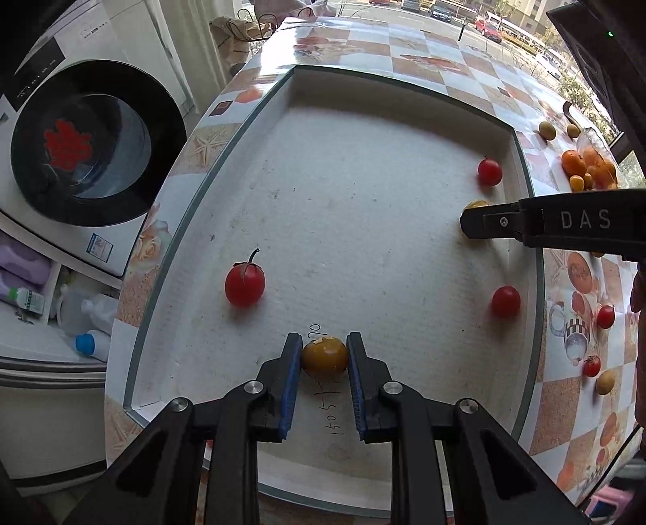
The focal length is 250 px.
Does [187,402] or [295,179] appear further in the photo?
[295,179]

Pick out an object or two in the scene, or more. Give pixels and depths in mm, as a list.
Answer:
- brownish-orange fruit (325, 356): 109 mm
- tray (404, 87): 162 mm

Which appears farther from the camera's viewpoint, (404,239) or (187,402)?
(404,239)

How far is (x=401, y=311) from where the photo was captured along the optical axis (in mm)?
135

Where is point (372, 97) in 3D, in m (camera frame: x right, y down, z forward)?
(0.042, -0.161, 0.179)

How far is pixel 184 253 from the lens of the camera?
12.7 centimetres

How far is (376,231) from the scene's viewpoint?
0.150 m

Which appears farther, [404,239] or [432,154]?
[432,154]

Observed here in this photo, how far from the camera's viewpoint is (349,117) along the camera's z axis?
7.21 inches

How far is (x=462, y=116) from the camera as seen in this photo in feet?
0.534

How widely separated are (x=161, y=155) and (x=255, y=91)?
1.175 feet

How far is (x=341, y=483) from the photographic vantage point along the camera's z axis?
0.337 ft

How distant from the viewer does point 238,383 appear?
124mm

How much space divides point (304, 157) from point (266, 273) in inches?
3.61

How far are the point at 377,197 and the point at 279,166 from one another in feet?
0.244

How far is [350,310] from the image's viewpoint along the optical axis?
0.444 feet

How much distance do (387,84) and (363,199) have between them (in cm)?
12.0

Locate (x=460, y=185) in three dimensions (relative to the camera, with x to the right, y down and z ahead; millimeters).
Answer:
(104, -69, 162)
